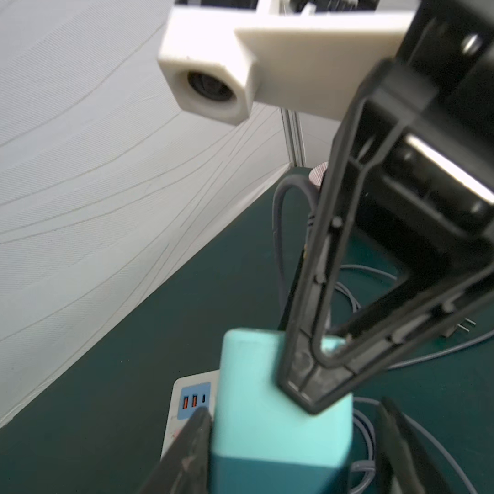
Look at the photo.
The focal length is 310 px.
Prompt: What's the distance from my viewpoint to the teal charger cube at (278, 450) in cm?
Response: 8

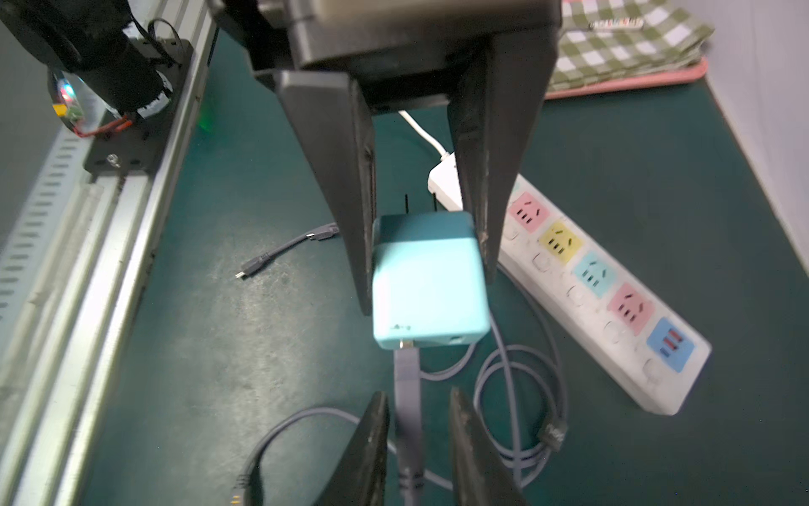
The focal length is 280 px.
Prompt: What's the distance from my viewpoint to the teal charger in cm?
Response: 9

